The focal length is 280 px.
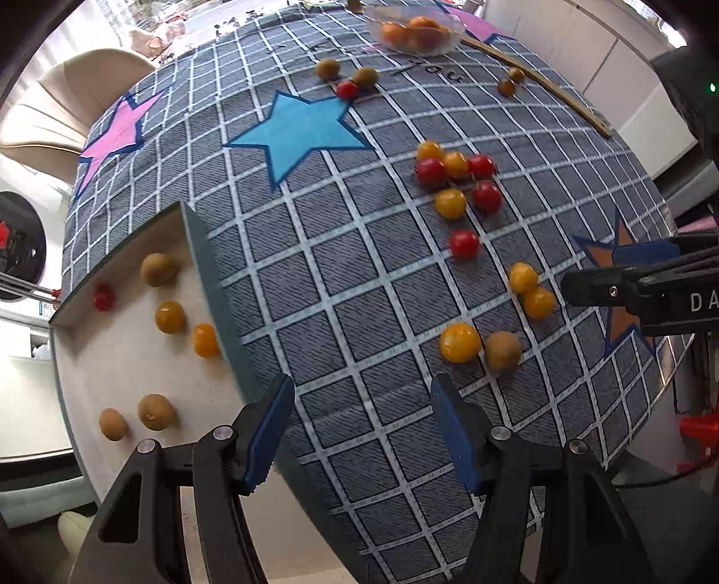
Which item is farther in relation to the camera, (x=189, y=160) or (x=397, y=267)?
(x=189, y=160)

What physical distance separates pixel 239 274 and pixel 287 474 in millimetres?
131

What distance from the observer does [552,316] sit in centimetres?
16.6

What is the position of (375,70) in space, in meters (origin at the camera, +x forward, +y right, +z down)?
(0.194, 0.012, -0.225)

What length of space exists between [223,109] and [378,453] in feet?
1.115

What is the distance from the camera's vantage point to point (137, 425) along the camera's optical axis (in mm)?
151

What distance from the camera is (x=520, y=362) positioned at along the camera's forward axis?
0.162m

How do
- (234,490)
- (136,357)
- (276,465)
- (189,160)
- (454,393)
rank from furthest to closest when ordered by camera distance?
(189,160), (136,357), (276,465), (454,393), (234,490)

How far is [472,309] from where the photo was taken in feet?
0.556

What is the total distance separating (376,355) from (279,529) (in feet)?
0.471

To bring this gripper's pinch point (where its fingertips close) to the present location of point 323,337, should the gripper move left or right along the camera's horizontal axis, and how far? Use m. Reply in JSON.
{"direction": "left", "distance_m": 0.023}

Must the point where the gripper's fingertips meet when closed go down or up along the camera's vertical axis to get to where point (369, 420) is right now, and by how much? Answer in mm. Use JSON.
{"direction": "down", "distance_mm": 34}

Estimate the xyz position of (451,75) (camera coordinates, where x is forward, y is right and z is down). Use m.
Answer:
(0.217, 0.100, -0.258)

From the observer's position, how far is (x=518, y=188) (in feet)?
0.612

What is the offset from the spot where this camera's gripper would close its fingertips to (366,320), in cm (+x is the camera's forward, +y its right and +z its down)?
(3.9, 0.3, -2.6)

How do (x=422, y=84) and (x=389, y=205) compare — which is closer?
(x=389, y=205)

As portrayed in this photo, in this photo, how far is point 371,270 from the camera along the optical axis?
0.175m

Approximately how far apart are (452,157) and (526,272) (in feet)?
0.319

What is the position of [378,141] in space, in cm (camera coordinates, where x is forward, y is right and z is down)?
(19.7, 1.3, -13.4)

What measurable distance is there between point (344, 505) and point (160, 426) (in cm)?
13.2

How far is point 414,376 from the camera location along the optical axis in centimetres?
16.3

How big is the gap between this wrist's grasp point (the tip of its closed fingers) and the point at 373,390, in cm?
3.6

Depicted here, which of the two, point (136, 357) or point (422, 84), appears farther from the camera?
point (422, 84)

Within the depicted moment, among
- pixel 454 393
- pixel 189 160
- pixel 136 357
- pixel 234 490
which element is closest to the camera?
pixel 234 490

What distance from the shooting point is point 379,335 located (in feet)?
0.553

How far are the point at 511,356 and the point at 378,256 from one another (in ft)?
0.340

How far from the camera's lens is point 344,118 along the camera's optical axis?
20.3 cm
